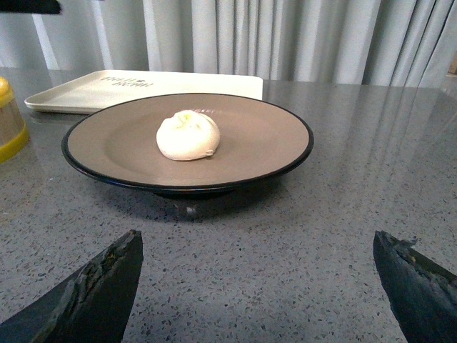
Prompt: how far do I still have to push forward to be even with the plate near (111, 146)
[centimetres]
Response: Approximately 16.3 cm

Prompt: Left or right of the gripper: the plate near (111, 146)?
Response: Left

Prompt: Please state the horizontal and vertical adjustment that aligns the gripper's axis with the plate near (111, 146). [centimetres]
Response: Left 11.6 cm, down 3.9 cm

